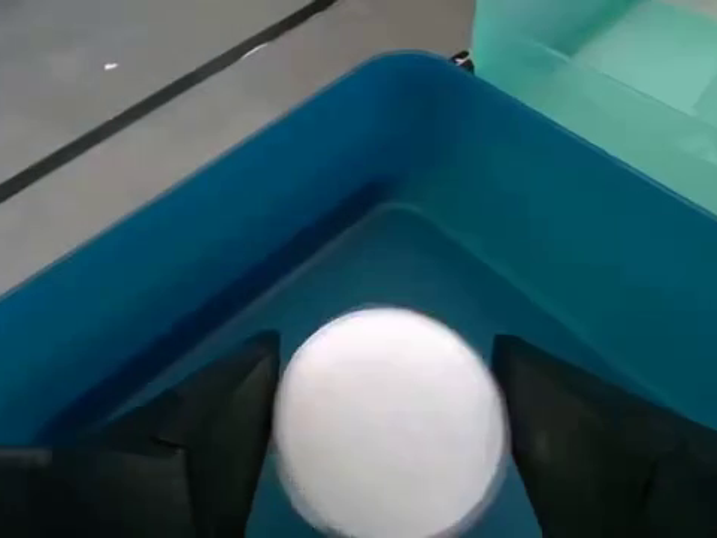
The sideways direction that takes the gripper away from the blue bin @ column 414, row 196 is left.
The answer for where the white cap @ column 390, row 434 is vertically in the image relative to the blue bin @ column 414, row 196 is down.
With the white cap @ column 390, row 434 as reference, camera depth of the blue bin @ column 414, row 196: farther.
